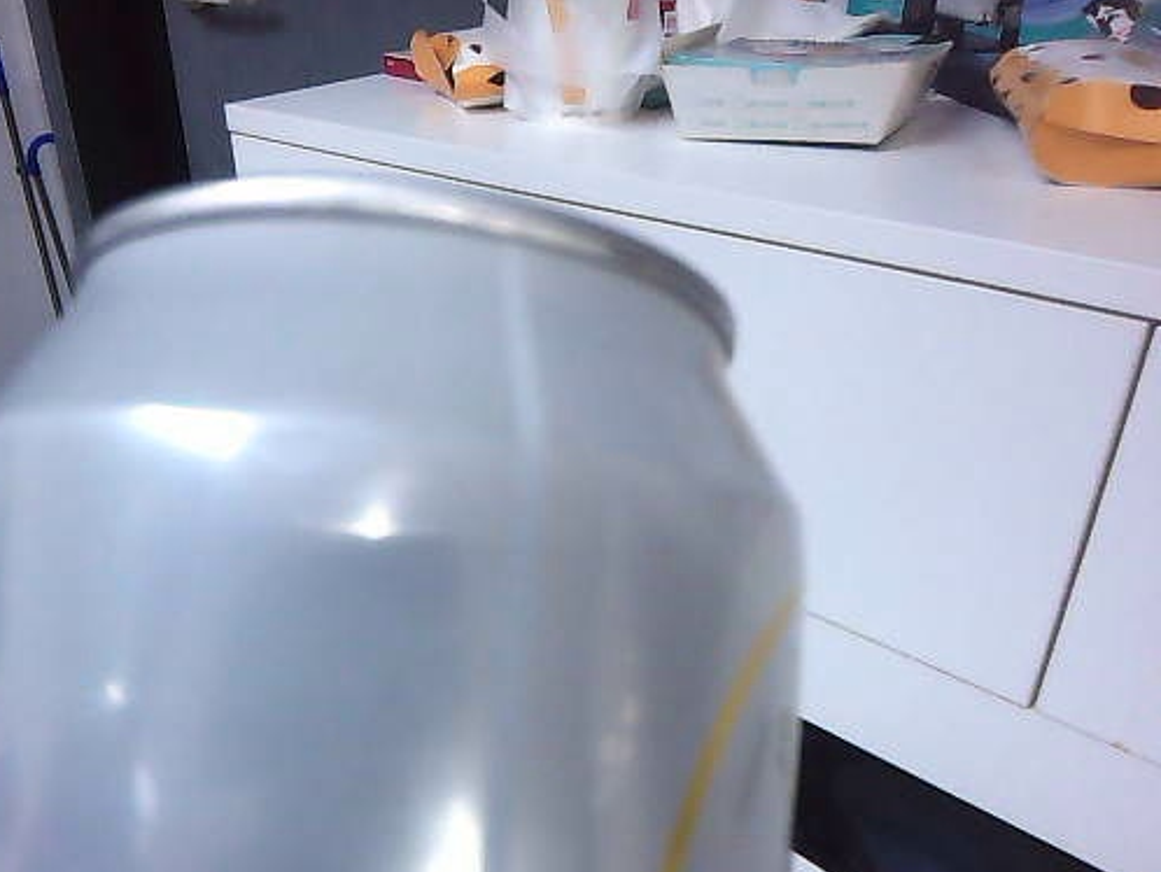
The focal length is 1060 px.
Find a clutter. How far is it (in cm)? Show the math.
Location: (852, 92)
Opposite edges: (670, 90), (924, 90)
Span in pixels = 924 − 670 = 254 px
Actual span ≈ 12.8 cm
Depth = focal length × actual span ÷ span in pixels = 1060 × 12.8 ÷ 254 = 53.4 cm
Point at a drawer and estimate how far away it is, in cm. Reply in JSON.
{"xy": [936, 418], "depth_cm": 46.6}
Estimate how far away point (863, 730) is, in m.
0.572
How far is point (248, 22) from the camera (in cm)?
142.9
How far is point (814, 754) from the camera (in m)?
0.606
